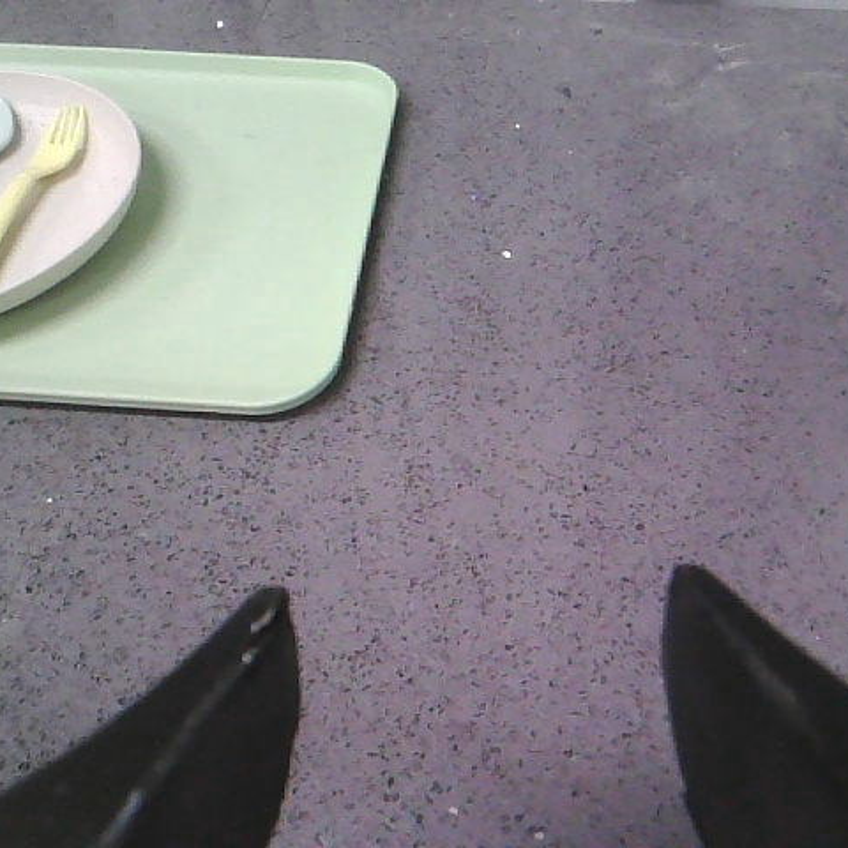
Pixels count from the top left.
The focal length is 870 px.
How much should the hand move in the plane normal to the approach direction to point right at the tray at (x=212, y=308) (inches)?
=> 5.0 inches to the left and 1.3 inches down
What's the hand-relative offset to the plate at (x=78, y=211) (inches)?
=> 8.3 inches to the left, 0.2 inches up and 14.2 inches forward
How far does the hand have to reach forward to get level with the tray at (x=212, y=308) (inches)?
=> 12.0 inches
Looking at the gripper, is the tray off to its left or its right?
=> left
